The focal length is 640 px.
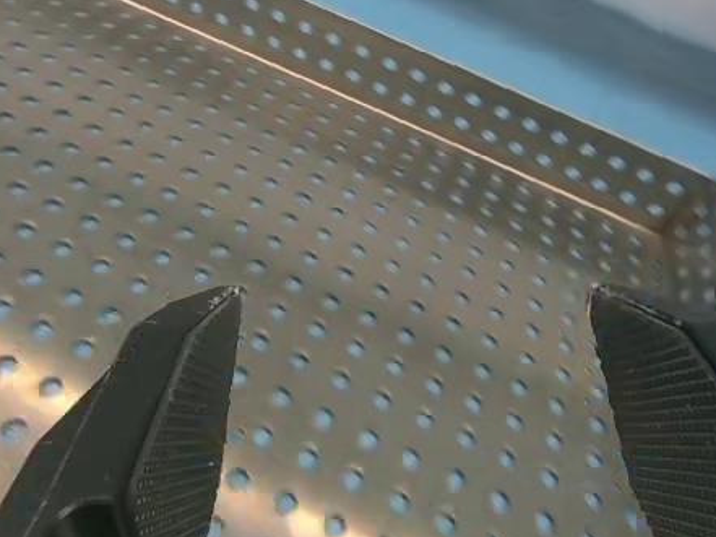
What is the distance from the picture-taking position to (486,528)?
0.207 m

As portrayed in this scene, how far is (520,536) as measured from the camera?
0.686 ft

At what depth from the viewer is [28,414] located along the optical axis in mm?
184

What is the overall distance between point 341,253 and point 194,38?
0.502 ft

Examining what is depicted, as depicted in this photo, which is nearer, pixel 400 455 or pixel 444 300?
pixel 400 455

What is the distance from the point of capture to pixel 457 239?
28.9 cm

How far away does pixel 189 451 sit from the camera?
0.075 meters

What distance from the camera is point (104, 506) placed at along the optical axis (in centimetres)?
5.9

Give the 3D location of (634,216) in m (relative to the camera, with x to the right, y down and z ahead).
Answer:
(0.140, -0.026, 0.328)

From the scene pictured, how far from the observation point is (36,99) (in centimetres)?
27.1

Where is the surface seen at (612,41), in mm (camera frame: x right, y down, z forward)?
(199, -177, 494)

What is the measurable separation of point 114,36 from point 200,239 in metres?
0.136

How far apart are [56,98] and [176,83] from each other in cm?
5.5

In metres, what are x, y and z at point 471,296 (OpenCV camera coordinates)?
(0.047, 0.011, 0.270)

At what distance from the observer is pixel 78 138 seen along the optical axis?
0.863ft

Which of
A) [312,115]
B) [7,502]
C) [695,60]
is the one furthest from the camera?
[695,60]

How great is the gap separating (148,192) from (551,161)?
0.645 feet

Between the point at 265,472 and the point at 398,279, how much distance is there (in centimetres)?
9.9

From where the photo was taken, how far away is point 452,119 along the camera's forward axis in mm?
324

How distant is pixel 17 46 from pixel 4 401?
0.612 feet

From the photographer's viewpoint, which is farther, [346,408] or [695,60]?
[695,60]

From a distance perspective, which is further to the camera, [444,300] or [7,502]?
[444,300]

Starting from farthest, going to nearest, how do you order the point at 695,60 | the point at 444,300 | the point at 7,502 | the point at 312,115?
the point at 695,60
the point at 312,115
the point at 444,300
the point at 7,502
